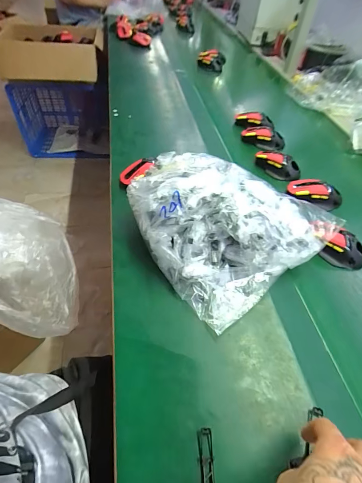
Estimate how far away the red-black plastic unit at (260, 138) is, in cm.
74.1
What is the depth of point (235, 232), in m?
0.426
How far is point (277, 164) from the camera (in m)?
0.633
